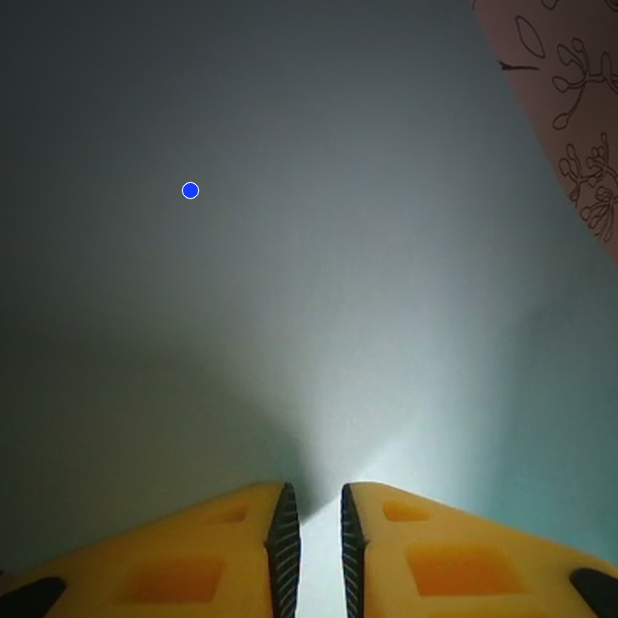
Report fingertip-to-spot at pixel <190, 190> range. 5.2 cm
